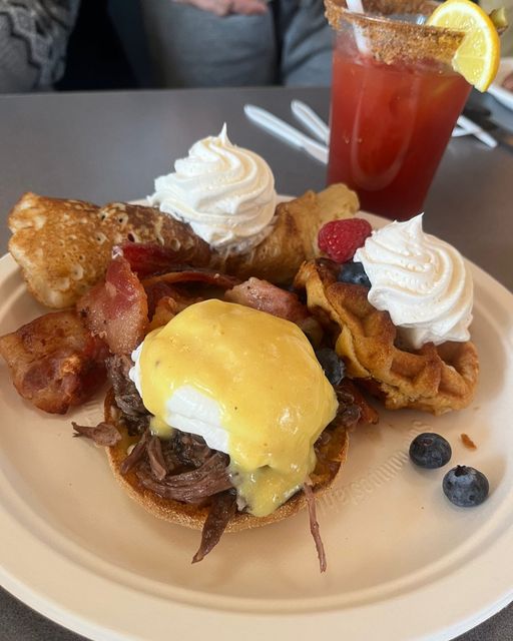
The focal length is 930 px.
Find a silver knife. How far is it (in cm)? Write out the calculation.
Position in the image: (287, 132)
Edge pixels: (244, 106), (327, 156)
Apparent span = sqrt((327 - 244)^2 + (156 - 106)^2) = 97 px
Real span ≈ 6.9 cm
Depth = focal length * real span / apparent span = 930 * 6.9 / 97 = 66.2 cm
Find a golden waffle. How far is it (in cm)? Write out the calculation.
Position in the image: (385, 352)
Edge pixels: (297, 279), (465, 406)
Apparent span = sqrt((465 - 297)^2 + (406 - 279)^2) = 211 px
Real span ≈ 9.3 cm
Depth = focal length * real span / apparent span = 930 * 9.3 / 211 = 41.0 cm
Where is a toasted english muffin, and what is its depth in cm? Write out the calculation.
Position in the image: (200, 513)
Edge pixels: (114, 475), (333, 481)
Apparent span = sqrt((333 - 114)^2 + (481 - 475)^2) = 219 px
Real span ≈ 8.7 cm
Depth = focal length * real span / apparent span = 930 * 8.7 / 219 = 36.9 cm
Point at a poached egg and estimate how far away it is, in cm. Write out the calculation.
Position in the image: (238, 394)
Edge pixels: (170, 322), (311, 470)
Apparent span = sqrt((311 - 170)^2 + (470 - 322)^2) = 204 px
Real span ≈ 7.9 cm
Depth = focal length * real span / apparent span = 930 * 7.9 / 204 = 36.0 cm
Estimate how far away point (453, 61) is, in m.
0.452
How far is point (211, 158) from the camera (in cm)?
44.9
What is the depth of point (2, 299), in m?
0.438
